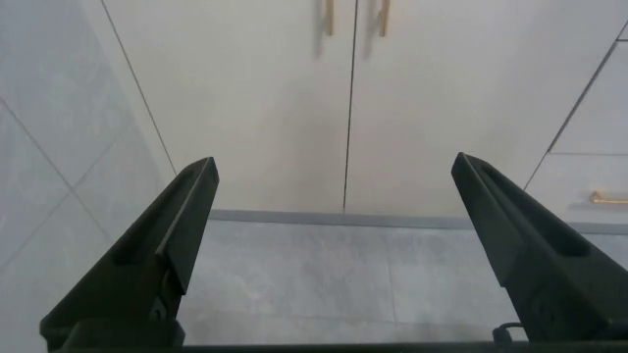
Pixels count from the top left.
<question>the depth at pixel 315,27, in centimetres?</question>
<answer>Pixel 315,27 has a depth from the camera of 48.2 centimetres.</answer>
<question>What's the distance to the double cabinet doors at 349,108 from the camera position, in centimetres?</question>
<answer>The distance between the lens and the double cabinet doors at 349,108 is 58.3 centimetres.</answer>
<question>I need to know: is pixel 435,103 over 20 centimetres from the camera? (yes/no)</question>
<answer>yes</answer>
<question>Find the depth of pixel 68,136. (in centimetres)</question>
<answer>The range from the camera to pixel 68,136 is 47.5 centimetres.</answer>
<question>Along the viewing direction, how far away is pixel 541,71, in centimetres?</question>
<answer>In camera coordinates, pixel 541,71 has a depth of 52.1 centimetres.</answer>
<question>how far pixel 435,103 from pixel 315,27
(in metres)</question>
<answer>A string stretched from pixel 435,103 to pixel 315,27 would measure 0.247 metres.</answer>
